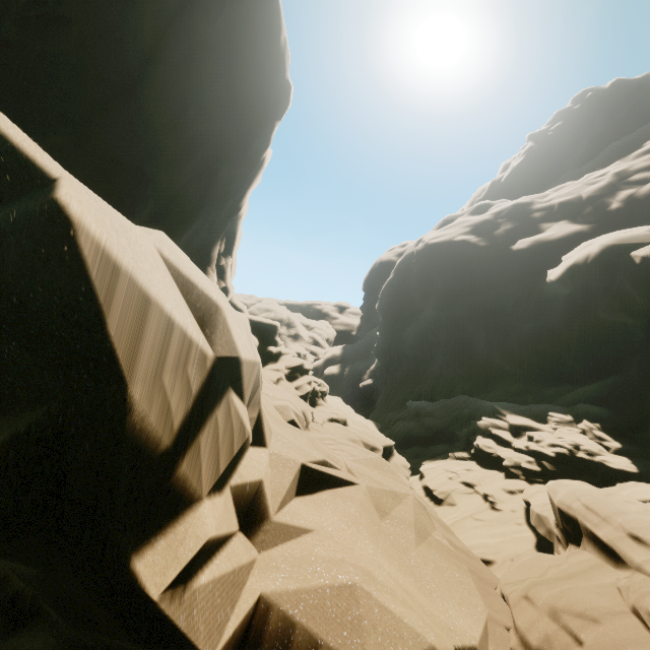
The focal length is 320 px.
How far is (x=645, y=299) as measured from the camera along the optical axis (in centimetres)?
1934

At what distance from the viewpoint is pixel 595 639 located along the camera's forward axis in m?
6.86

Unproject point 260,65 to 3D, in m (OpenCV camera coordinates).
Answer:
(-3.31, -13.30, 16.66)

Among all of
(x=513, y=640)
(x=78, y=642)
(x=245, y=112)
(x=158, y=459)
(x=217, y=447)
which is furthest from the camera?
(x=245, y=112)

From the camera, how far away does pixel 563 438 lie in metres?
17.7

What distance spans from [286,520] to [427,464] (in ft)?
66.6

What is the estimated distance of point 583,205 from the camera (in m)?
34.7

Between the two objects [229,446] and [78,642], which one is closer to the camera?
[229,446]

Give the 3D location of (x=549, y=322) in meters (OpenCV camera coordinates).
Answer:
(18.00, -0.20, 26.00)

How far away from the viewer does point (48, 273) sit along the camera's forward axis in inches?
32.3

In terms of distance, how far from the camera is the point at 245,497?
2363mm

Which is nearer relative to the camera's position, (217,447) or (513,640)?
(217,447)

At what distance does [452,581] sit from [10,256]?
13.5 feet

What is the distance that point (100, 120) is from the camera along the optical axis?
44.5 ft

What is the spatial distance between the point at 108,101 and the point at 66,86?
161cm

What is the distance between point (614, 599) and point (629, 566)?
117 cm

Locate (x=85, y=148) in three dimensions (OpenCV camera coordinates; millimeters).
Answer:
(-10228, -7536, 13898)

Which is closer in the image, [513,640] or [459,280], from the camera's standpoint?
[513,640]

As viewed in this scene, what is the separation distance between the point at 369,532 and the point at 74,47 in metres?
19.8

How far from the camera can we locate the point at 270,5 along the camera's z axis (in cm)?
1575

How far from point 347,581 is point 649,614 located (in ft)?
31.0

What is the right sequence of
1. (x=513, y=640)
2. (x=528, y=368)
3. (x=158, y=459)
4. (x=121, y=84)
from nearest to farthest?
(x=158, y=459), (x=513, y=640), (x=121, y=84), (x=528, y=368)

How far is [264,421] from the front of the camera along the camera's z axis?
308cm
